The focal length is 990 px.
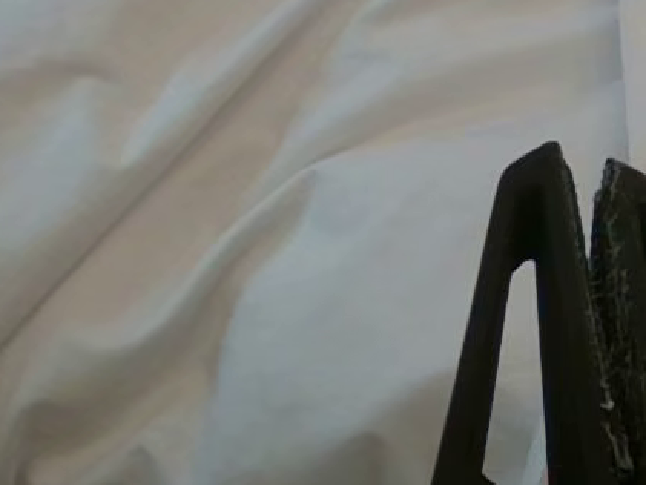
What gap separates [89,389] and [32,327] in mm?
24

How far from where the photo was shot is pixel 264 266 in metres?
0.30

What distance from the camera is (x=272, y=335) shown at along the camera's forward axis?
29.5 cm

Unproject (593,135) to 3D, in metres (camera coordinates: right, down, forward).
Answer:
(0.075, -0.030, 0.272)

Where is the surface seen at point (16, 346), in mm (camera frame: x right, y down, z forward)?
(-87, 30, 314)

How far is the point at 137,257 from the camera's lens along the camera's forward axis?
0.31 meters

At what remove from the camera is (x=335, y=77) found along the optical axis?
0.31 meters

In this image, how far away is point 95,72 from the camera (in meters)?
0.32

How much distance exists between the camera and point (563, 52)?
298mm

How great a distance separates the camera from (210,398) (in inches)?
12.08

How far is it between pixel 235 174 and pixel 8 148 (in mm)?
65

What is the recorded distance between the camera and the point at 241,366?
29.9cm

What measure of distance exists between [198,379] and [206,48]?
0.10m

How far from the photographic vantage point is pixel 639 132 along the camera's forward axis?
25.6cm

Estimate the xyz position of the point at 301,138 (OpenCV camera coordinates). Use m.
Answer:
(-0.005, -0.031, 0.307)

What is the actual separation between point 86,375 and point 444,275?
112 millimetres
